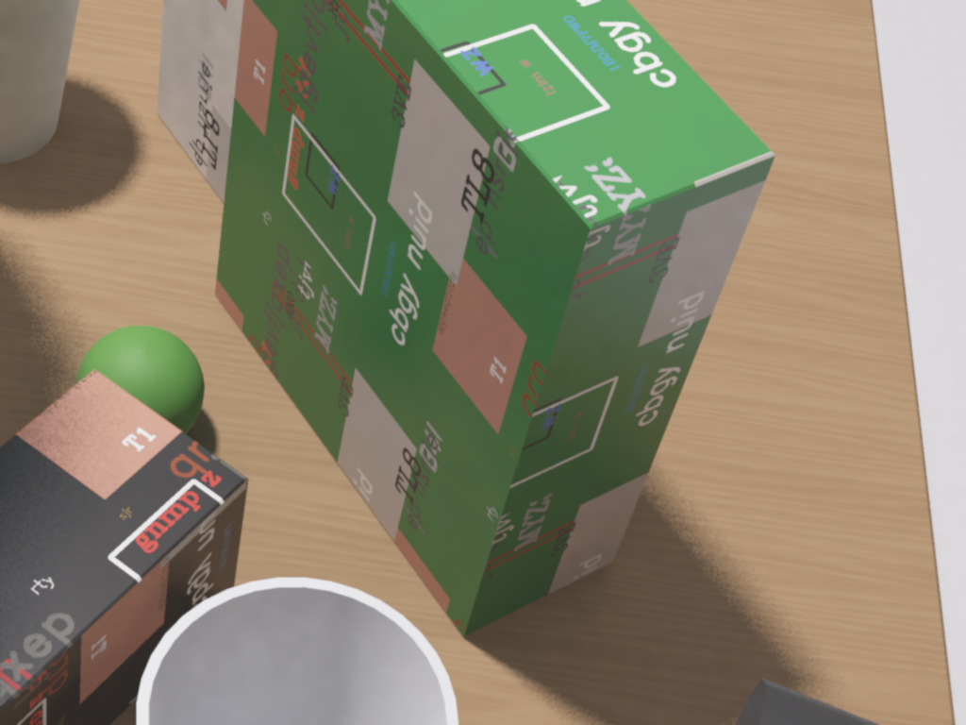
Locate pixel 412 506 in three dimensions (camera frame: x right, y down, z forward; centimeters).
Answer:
(-2.3, 4.7, 63.7)

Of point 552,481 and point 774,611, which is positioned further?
point 774,611

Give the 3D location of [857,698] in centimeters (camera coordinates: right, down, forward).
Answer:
(12.5, 11.2, 65.2)

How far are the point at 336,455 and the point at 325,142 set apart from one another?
127 mm

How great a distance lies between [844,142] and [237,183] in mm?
292

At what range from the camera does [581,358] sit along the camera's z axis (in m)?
0.540

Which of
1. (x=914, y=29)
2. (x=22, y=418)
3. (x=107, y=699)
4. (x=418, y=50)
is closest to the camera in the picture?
(x=418, y=50)

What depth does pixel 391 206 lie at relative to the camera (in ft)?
1.887

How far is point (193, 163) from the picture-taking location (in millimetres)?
755

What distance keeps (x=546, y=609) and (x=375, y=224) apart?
151mm

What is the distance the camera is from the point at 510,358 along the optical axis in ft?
1.796

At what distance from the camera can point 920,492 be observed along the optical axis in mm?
713

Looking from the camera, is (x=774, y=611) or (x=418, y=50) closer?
(x=418, y=50)

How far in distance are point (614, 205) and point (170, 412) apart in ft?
0.677

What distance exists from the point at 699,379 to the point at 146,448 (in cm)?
23.7

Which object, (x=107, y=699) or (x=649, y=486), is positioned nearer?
(x=107, y=699)

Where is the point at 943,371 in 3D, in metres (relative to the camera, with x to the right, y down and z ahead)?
(0.396, 0.008, 1.676)

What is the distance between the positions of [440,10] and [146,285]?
0.731 ft

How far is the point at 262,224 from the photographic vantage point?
0.657m

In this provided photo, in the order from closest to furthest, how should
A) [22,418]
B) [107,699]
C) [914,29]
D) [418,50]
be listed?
[418,50] → [107,699] → [22,418] → [914,29]

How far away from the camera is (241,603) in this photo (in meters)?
0.536

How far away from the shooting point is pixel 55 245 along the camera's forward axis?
717 millimetres

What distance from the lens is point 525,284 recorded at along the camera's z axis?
1.727ft
